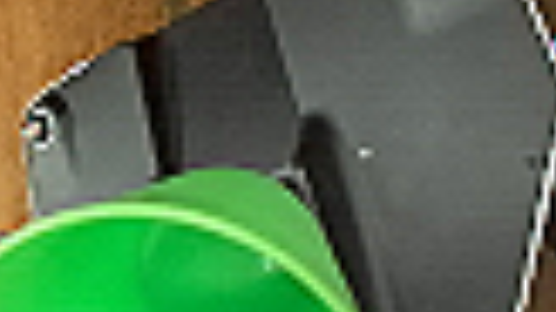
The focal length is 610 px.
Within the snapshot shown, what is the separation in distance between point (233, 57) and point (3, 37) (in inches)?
31.25

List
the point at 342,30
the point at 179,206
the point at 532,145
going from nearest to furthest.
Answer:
the point at 179,206 → the point at 532,145 → the point at 342,30

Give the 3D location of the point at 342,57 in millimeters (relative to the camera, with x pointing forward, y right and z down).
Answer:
(575, 60, -94)

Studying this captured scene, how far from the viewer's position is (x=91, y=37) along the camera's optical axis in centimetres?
112.2

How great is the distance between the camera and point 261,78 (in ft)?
2.14

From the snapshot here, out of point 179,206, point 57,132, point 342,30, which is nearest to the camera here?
point 179,206

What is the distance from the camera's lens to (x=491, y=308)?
494 mm

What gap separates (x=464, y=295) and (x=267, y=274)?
0.36 meters

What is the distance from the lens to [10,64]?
1.25 meters

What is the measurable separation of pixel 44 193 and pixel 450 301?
526mm

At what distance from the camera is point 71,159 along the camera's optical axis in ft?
2.51

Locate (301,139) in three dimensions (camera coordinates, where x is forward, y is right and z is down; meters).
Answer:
(0.577, 0.022, -0.017)

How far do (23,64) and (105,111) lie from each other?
0.60m

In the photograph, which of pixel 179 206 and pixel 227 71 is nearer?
pixel 179 206

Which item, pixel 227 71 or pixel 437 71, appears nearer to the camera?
pixel 437 71

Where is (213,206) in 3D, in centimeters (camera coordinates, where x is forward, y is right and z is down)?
(14.3, -1.5, 1.2)

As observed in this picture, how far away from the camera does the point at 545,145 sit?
0.48 metres

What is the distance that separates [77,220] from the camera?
14.1 cm

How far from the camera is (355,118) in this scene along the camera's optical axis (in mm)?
567

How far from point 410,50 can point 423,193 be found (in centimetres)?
12.5

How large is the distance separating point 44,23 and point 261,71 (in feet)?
2.36

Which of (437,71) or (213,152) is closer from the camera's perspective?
(437,71)

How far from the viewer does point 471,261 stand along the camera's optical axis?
1.657 ft
